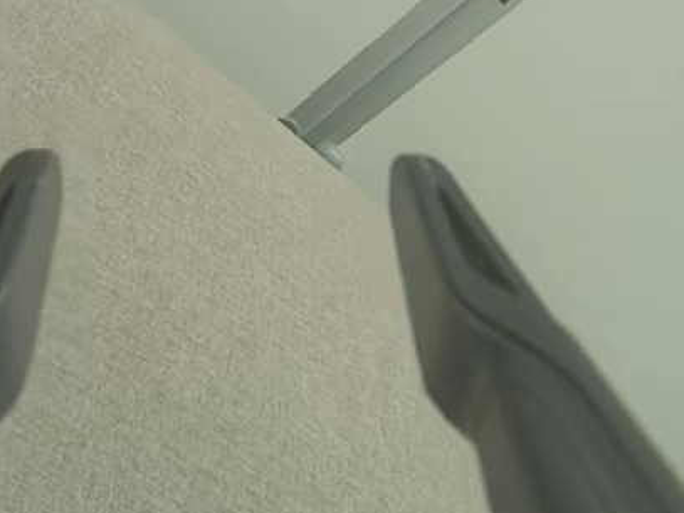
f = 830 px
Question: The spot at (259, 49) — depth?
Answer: around 78.7 cm

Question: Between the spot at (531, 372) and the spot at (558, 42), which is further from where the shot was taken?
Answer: the spot at (558, 42)

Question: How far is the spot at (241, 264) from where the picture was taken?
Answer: around 36.1 cm

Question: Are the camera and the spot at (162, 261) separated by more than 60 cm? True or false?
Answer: false

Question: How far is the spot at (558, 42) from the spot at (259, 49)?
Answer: around 28.6 cm

